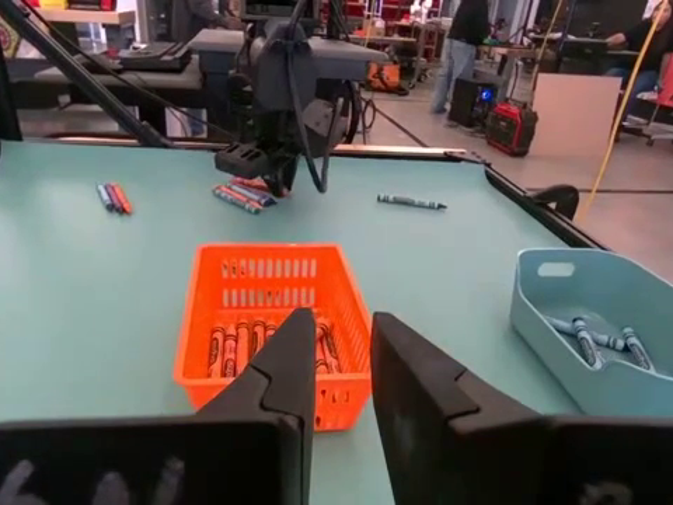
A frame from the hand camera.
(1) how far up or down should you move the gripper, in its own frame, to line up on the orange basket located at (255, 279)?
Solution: Down by 0.088 meters.
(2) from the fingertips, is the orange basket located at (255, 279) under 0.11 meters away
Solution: No.
